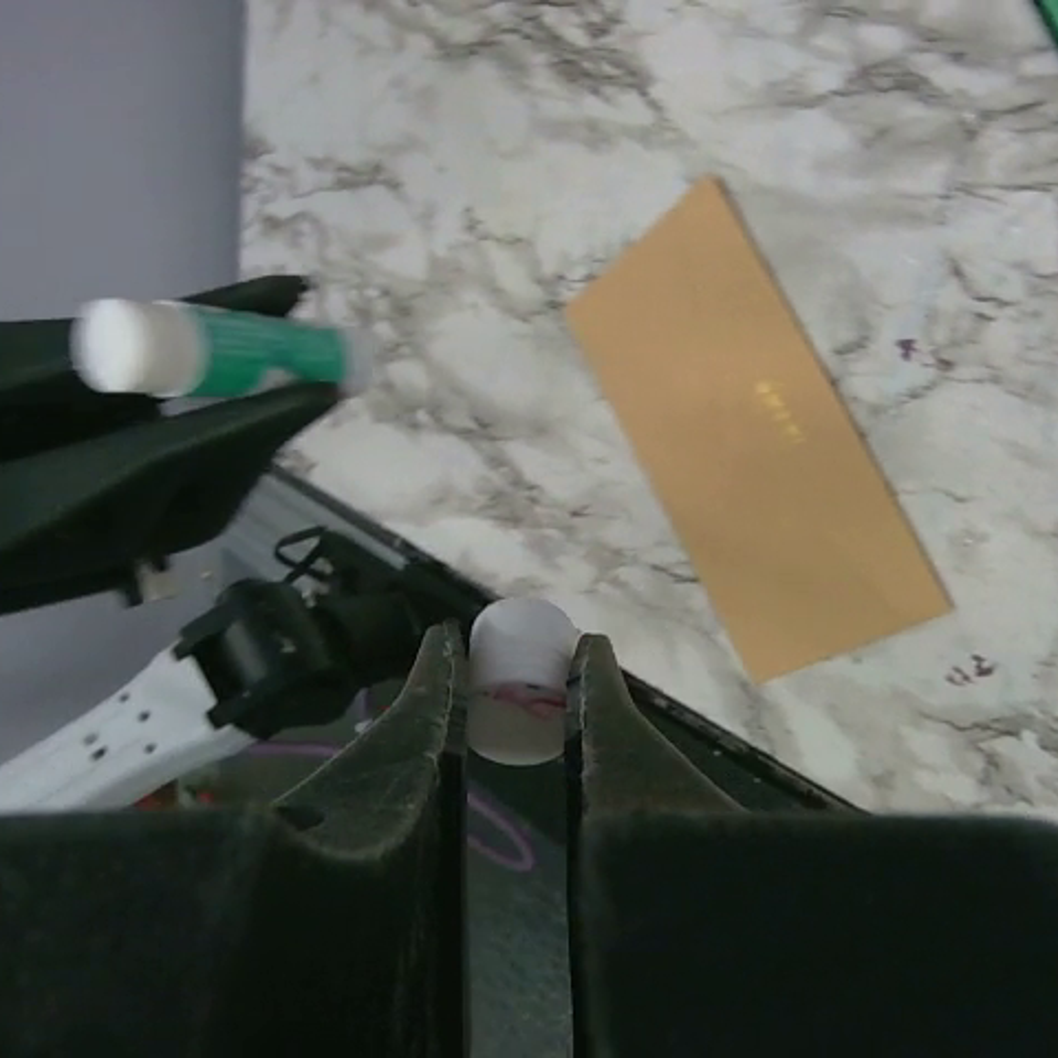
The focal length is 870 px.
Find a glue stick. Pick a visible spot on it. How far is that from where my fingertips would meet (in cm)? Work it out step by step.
Where the fingertips would meet: pixel (539, 648), depth ≈ 14.9 cm
Glue stick: pixel (133, 347), depth ≈ 16.4 cm
Forward = object depth − fingertip depth = 16.4 − 14.9 = 1.5 cm
Right of the fingertips ≈ -7.8 cm
Down from the fingertips ≈ -5.6 cm
Total distance = √(forward² + right² + down²) = √(1.5² + (-7.8)² + (-5.6)²) = 9.7 cm
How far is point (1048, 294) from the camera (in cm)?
31.7
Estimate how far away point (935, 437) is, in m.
0.35
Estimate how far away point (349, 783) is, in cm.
8.2
